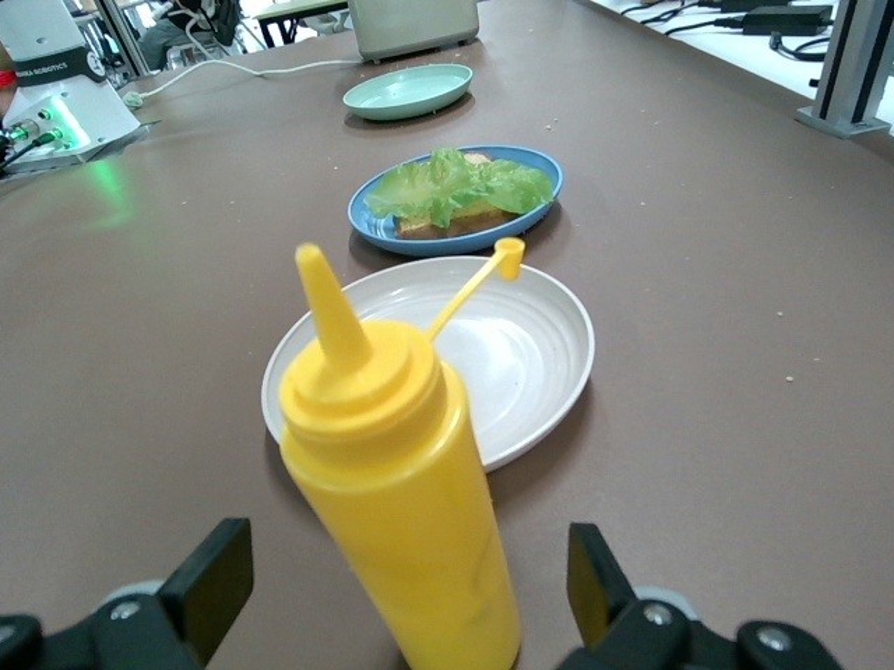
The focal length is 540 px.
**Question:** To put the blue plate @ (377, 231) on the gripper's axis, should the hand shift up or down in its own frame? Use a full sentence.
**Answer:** In gripper coordinates, pointing straight at the blue plate @ (377, 231) requires the gripper to move up.

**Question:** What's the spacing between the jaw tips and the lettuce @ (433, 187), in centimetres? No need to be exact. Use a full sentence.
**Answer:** The lettuce @ (433, 187) sits 37 cm from the gripper's fingertips.

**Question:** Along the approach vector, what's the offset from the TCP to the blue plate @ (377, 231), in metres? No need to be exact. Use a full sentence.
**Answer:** In the gripper's forward direction, the gap from the tips to the blue plate @ (377, 231) measures 0.33 m.

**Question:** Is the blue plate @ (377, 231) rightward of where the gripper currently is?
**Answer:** No

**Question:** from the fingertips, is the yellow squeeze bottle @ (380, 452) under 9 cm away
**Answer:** Yes

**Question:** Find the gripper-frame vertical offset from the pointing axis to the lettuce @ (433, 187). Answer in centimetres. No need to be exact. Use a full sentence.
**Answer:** The TCP, moving up or down in the gripper's own frame to center on the lettuce @ (433, 187), needs to go 15 cm up.

